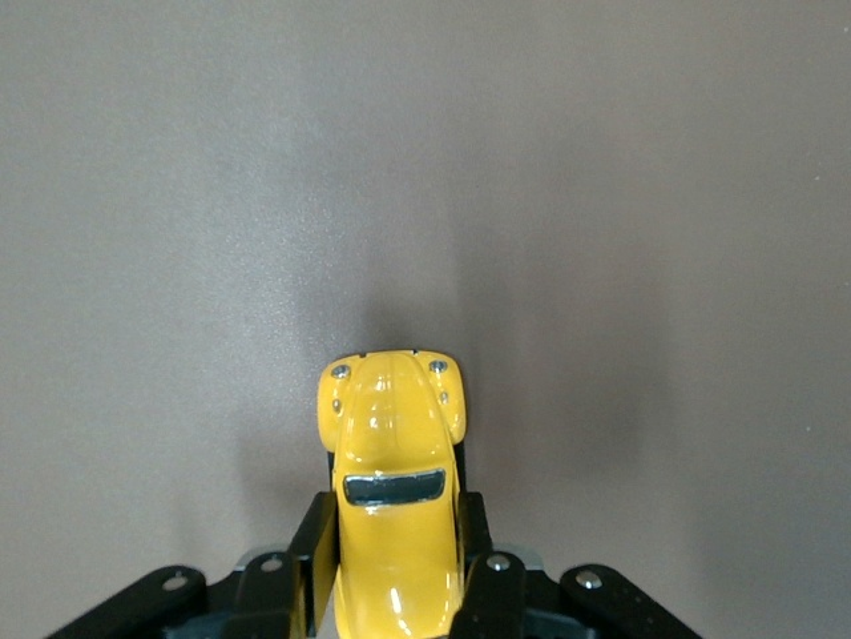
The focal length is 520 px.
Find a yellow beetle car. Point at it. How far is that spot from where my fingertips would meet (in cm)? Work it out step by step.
Where the fingertips would meet: pixel (397, 520), depth: about 16.4 cm
Yellow beetle car: pixel (391, 413), depth: about 15.5 cm
Forward = object depth - fingertip depth = 15.5 - 16.4 = -0.9 cm
Right of the fingertips: about -0.1 cm
Down from the fingertips: about -3.6 cm
Straight-line distance = sqrt(forward^2 + right^2 + down^2) = sqrt((-0.9)^2 + (-0.1)^2 + (-3.6)^2) = 3.7 cm
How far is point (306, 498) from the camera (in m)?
0.180
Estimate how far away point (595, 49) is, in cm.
18.4
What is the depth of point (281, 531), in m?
0.180
